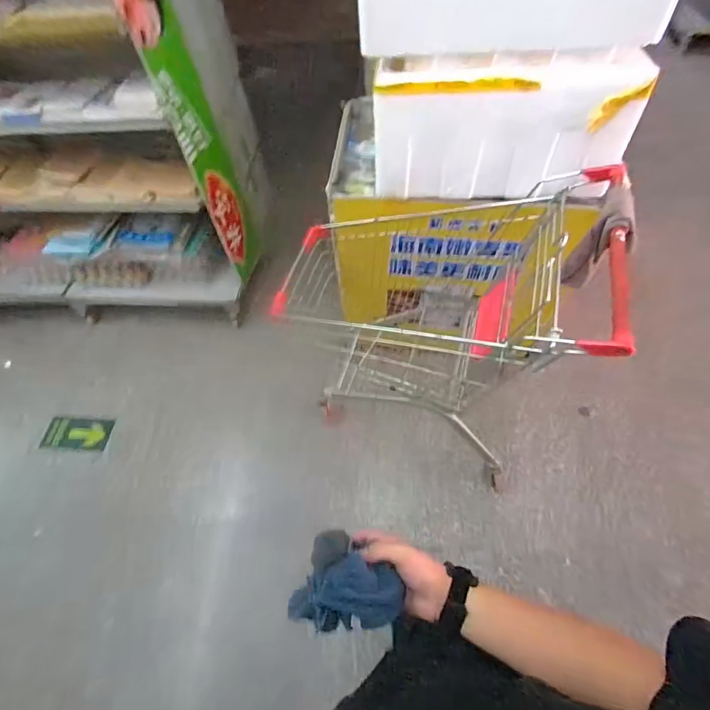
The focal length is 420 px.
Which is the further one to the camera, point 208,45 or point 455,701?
point 208,45

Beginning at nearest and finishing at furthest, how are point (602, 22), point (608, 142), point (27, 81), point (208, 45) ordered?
point (602, 22)
point (608, 142)
point (27, 81)
point (208, 45)

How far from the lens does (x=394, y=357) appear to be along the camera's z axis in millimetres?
1343

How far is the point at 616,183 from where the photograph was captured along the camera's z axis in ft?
3.027

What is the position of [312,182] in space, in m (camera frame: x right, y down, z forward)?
(-0.220, -0.890, 2.161)

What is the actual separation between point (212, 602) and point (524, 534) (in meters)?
1.118

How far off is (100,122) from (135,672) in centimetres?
174.2

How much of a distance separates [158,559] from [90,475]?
0.431m

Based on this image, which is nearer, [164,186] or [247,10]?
[164,186]

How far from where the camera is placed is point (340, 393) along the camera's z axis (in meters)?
1.558

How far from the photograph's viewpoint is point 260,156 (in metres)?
2.078

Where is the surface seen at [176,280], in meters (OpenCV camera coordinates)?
(-0.772, -0.323, 1.806)

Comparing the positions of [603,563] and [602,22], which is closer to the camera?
[602,22]

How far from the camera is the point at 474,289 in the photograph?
1.391m

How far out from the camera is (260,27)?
1775 mm

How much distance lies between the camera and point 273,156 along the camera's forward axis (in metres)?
2.090

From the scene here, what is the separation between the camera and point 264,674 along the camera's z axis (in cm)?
136.3

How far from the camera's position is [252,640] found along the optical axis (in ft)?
4.664

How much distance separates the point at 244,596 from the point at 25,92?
1750 millimetres

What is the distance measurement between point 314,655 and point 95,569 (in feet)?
2.820

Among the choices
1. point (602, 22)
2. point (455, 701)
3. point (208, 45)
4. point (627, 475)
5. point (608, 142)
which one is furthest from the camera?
point (208, 45)

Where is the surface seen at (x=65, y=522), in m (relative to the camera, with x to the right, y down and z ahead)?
(-1.098, 0.637, 1.585)

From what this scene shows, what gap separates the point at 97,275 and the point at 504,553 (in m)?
1.938
